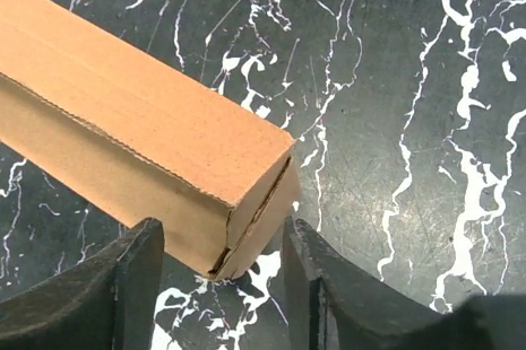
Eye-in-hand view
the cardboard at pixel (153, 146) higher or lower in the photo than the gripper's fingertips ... Higher.
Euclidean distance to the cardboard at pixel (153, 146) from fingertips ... 3.2cm.
